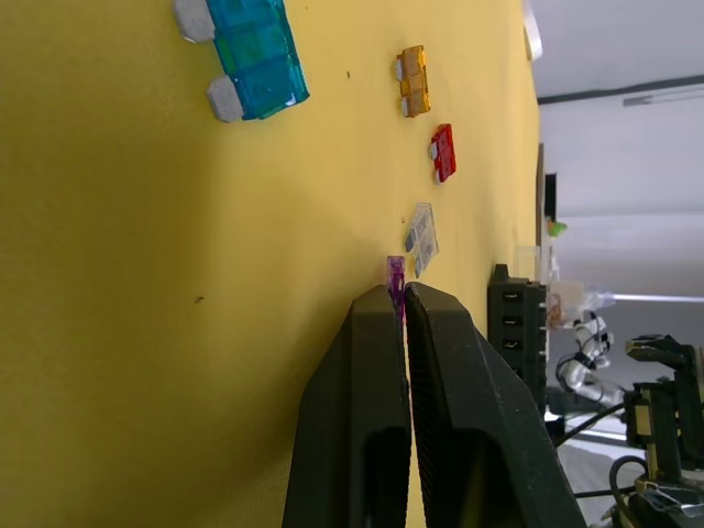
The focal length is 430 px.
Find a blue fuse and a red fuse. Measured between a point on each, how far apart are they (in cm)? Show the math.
Blue fuse: pixel (262, 83), depth ≈ 6.6 cm
Red fuse: pixel (441, 145), depth ≈ 15.6 cm
Gap in the image plane ≈ 5.0 cm
Depth gap = 15.6 - 6.6 = 9.0 cm
Total distance = sqrt(gap in the image plane^2 + depth gap^2) = sqrt(5.0^2 + 9.0^2) = 10.3 cm
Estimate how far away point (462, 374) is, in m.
0.06
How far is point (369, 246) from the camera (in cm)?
10.6
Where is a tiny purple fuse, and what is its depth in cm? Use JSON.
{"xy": [394, 263], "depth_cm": 11.1}
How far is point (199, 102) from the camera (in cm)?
6.1
